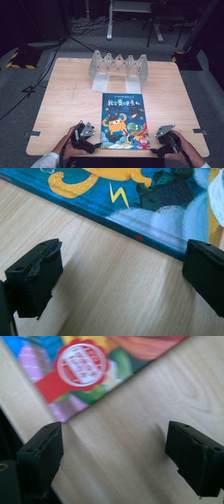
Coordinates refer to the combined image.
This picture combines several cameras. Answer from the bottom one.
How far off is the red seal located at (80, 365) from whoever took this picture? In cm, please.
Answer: 10.9 centimetres.
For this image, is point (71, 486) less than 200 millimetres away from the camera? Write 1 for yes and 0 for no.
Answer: 1
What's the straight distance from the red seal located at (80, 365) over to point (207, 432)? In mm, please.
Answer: 101 millimetres.
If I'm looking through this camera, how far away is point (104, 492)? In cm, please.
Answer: 10.1 centimetres.
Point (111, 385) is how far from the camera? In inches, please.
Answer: 4.3 inches.
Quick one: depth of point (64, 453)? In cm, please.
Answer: 10.2 centimetres.
